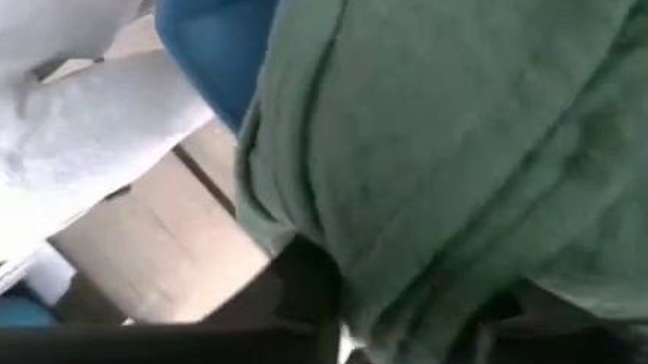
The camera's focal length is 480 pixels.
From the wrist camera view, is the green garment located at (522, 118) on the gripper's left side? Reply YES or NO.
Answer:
NO.
